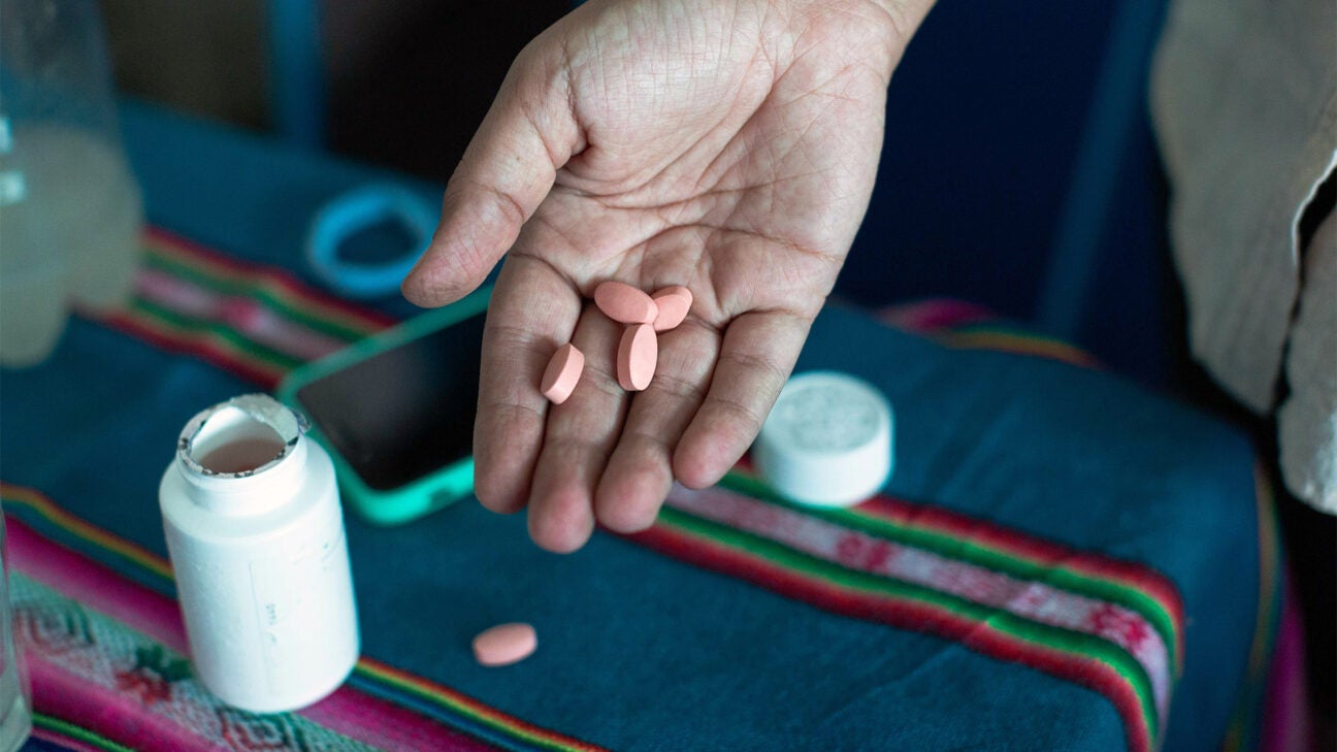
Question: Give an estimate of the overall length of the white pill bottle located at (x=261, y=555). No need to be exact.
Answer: 9 cm or so.

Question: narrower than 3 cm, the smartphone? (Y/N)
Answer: N

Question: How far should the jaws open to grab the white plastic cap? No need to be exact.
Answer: Probably around 5 cm.

